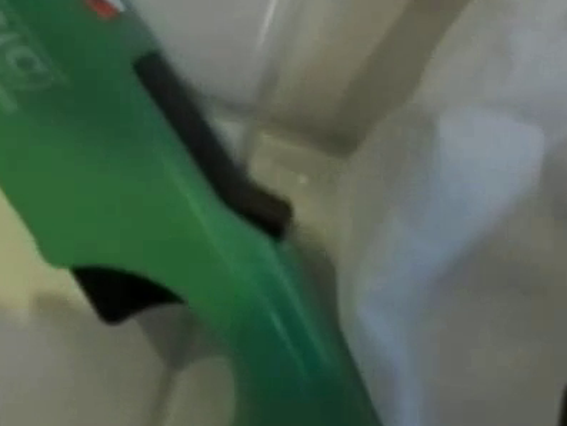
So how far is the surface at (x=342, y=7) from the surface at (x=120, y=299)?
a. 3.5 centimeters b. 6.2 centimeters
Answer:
b
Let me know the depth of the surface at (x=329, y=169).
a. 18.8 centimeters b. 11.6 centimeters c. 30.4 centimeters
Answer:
a
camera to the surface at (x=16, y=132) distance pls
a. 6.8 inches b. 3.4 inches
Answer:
a
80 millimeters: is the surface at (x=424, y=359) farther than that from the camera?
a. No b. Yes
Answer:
b
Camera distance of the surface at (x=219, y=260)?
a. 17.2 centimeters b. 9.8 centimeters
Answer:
a
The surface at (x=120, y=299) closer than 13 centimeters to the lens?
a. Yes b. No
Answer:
b
